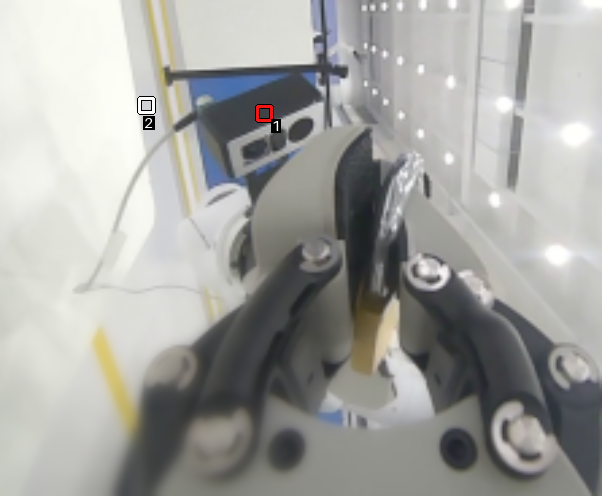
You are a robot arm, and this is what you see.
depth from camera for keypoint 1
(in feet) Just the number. 0.7
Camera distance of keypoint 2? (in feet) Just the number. 8.8
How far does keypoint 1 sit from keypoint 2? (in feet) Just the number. 9.1
